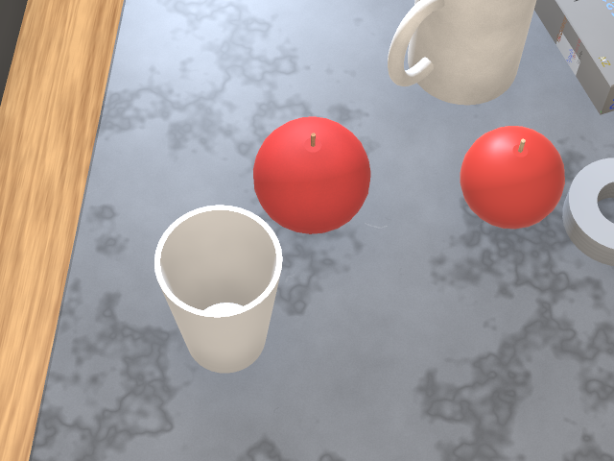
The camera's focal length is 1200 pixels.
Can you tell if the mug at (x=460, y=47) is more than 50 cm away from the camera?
Yes

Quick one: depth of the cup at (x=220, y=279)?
About 67.9 cm

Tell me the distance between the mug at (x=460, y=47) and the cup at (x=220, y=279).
About 20.6 cm

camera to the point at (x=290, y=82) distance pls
About 78.5 cm

